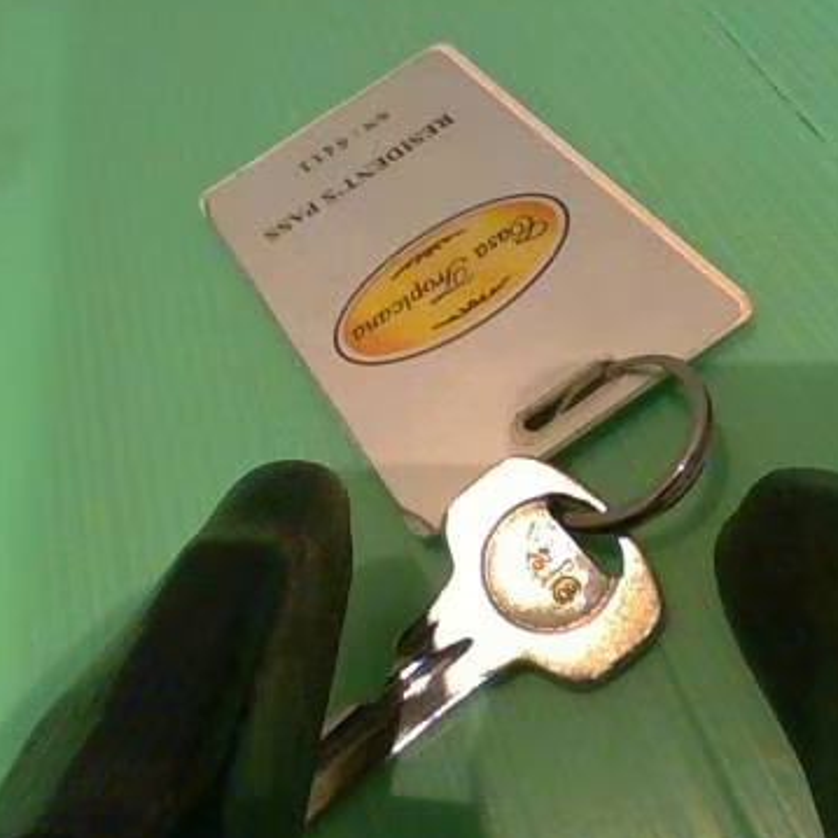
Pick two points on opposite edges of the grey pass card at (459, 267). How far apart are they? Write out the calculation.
Physical size ≈ 5.3 cm
Endpoints: (308, 369), (601, 172)
Apparent size = √((601 - 308)² + (369 - 172)²) = 353 px
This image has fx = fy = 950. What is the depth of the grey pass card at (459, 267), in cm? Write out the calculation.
Distance = focal length · physical size / apparent size = 950 · 5.3 / 353 = 14.3 cm
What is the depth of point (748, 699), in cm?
10.2
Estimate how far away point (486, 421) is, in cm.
12.6
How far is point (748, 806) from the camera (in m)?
0.097
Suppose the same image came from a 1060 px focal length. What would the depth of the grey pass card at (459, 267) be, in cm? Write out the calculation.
Distance = focal length · physical size / apparent size = 1060 · 5.3 / 353 = 15.9 cm
